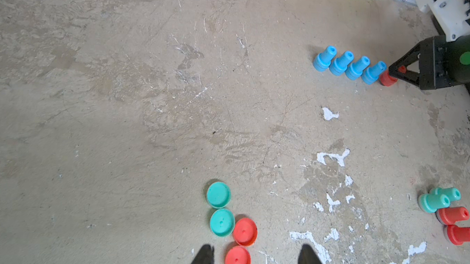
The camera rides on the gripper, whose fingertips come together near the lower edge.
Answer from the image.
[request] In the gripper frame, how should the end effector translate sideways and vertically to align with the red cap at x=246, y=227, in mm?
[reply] Left 13 mm; down 118 mm.
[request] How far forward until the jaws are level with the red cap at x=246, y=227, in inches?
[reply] 5 in.
